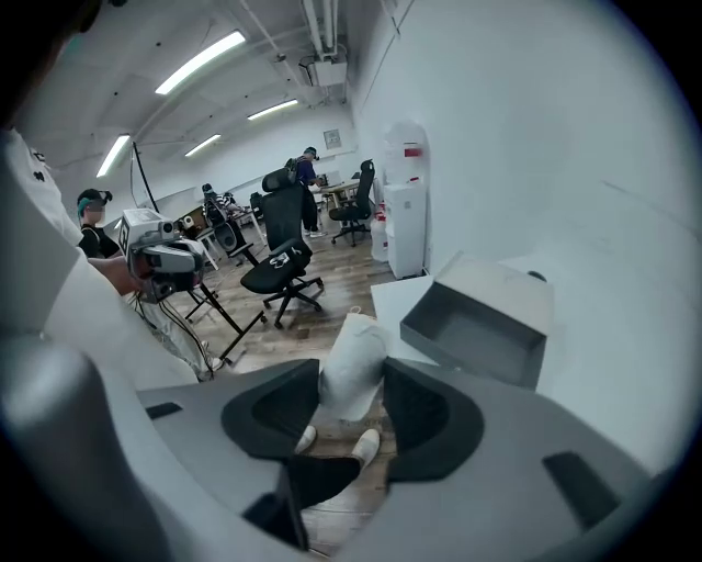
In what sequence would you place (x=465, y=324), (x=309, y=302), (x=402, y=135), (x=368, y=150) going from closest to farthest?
(x=465, y=324)
(x=402, y=135)
(x=309, y=302)
(x=368, y=150)

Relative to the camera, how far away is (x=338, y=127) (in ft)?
11.446

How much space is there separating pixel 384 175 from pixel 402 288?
7.583 feet

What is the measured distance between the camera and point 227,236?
6.622ft

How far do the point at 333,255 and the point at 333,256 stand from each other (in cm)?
3.5

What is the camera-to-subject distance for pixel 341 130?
3532 millimetres

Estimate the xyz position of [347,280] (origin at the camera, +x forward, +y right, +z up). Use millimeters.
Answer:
(1695, -56, -29)

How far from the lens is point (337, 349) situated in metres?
0.096

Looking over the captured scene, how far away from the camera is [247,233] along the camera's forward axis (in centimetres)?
399.5

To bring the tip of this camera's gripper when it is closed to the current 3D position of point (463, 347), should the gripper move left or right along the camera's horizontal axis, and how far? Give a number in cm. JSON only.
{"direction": "right", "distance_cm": 20.3}

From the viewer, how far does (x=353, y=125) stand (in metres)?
3.350

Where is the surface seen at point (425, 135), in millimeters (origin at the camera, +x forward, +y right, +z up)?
(866, 490, 961)

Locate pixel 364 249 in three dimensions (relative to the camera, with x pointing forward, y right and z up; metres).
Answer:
(2.134, 0.158, 0.363)

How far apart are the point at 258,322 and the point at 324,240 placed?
1.612 m

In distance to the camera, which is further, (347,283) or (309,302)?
(347,283)

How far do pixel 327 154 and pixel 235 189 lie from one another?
2.912 meters

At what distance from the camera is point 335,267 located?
1934 millimetres

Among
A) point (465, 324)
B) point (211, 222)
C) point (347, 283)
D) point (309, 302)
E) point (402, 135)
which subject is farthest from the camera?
point (211, 222)

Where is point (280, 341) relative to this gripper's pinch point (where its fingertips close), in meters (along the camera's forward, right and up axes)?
(1.120, -0.575, -0.466)

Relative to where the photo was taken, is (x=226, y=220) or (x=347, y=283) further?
(x=226, y=220)

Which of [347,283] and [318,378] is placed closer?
[318,378]

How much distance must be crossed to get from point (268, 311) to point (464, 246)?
1.707 m

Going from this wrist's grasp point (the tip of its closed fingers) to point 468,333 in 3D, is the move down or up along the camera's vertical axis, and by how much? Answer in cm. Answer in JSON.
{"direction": "down", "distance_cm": 5.2}

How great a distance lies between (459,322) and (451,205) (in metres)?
0.845

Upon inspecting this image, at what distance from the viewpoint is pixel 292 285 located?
153.1cm

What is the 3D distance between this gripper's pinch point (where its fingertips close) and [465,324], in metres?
0.290

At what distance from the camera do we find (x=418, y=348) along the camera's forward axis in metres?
0.267
